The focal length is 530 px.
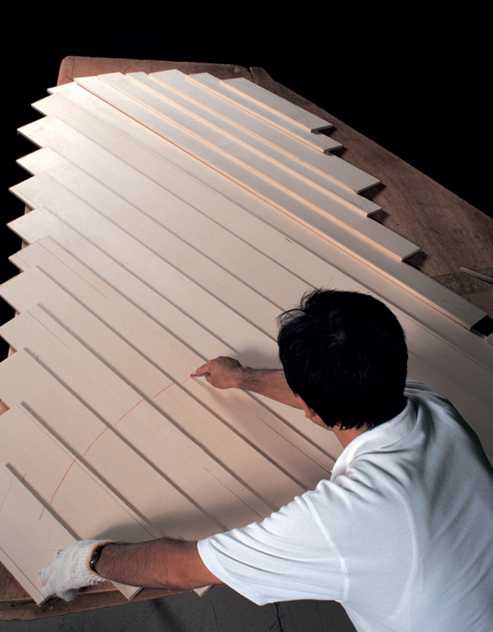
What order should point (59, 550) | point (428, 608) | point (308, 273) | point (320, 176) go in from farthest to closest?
1. point (320, 176)
2. point (308, 273)
3. point (59, 550)
4. point (428, 608)

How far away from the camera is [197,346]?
1777mm

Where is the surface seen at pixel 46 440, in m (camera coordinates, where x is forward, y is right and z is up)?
(1.50, -0.57, -0.35)

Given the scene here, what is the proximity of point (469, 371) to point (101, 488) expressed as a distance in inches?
48.9

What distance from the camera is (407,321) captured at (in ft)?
6.25

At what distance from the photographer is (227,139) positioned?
8.52ft

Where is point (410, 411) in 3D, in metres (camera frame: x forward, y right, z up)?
(1.13, 0.35, -0.21)

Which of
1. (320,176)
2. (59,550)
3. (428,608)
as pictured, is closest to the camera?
(428,608)

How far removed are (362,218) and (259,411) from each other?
108 centimetres

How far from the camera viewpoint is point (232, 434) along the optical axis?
1.57 m

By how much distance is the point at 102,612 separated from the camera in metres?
2.29

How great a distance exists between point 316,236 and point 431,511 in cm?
139

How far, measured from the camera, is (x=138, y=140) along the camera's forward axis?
8.27ft

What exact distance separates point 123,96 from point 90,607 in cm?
240

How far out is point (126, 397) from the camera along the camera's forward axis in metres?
1.62

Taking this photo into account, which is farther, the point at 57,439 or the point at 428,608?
the point at 57,439

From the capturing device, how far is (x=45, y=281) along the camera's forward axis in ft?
6.26

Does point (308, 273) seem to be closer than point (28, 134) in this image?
Yes

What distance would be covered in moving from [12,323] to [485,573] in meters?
1.54

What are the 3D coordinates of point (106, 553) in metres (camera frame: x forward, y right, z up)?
(1.23, -0.33, -0.56)

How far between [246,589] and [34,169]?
77.9 inches

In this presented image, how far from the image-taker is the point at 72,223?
2100 millimetres

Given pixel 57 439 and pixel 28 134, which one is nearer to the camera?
pixel 57 439
